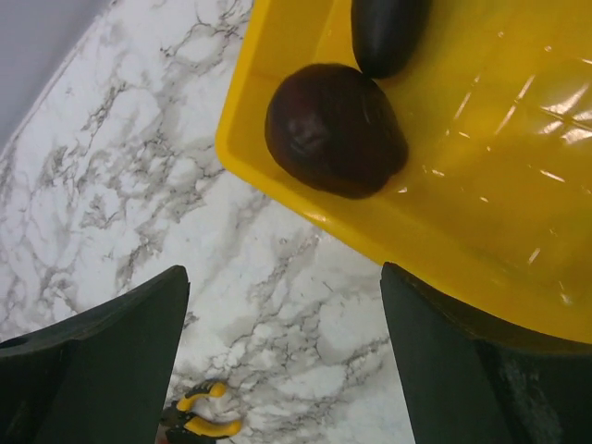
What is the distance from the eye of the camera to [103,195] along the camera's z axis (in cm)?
42.5

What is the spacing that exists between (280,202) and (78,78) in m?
0.346

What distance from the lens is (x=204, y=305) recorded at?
36.4cm

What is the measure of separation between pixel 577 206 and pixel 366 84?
0.132m

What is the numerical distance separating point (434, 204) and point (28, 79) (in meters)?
0.493

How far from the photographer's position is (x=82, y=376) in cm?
7.6

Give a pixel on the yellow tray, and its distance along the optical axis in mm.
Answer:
(481, 213), 220 mm

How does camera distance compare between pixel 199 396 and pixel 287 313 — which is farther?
pixel 199 396

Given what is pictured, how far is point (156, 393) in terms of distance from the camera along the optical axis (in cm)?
11.4

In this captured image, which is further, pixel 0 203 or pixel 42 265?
pixel 0 203

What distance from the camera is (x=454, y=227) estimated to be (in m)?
0.229

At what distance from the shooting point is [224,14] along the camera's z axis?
29.6 centimetres

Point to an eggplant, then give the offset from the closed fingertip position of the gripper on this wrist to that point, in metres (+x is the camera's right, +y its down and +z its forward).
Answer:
[389,32], offset (0.054, -0.121, 0.041)

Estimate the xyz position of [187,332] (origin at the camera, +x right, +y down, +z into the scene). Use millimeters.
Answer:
(-118, 116, 386)

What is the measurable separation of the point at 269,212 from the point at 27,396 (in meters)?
0.248

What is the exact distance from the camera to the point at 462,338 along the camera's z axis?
0.076 metres

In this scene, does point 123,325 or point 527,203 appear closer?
point 123,325

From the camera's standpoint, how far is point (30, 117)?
19.05 inches

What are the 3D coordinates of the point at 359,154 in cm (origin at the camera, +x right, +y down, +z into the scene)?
(3.3, -3.7, 19.7)
